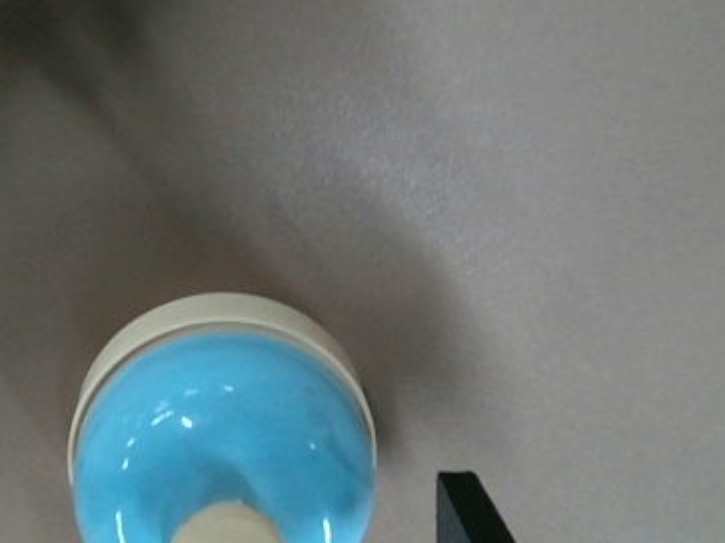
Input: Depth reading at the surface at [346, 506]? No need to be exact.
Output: 0.15m
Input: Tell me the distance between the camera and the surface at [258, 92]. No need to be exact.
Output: 0.15m
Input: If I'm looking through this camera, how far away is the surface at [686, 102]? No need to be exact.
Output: 0.16m
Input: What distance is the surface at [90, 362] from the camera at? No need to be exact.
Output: 0.16m
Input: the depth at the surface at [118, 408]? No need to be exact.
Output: 0.14m
